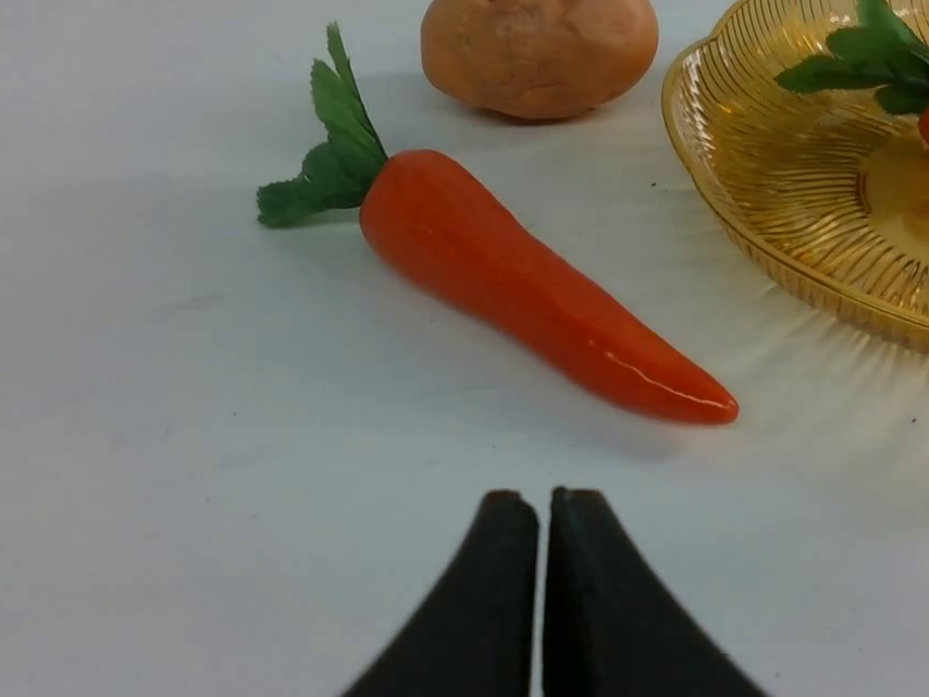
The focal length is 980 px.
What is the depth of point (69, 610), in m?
0.242
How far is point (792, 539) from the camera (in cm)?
25.6
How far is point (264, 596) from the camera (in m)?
0.244
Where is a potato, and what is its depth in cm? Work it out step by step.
Location: (539, 29)
Edges: (421, 41), (657, 41)
Apparent size = 657 − 421 = 236 px
Physical size ≈ 9.2 cm
Depth = focal length × physical size ÷ apparent size = 980 × 9.2 ÷ 236 = 38.2 cm
